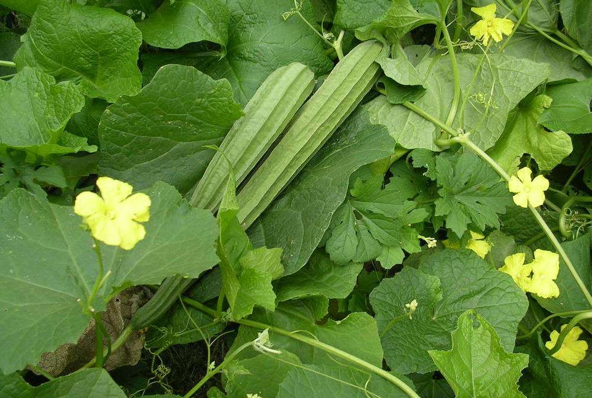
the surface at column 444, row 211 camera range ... 36.7in
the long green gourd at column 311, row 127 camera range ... 37.4in
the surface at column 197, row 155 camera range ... 37.2in
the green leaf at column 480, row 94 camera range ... 39.0in
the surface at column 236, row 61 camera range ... 39.3in
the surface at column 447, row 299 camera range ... 36.7in
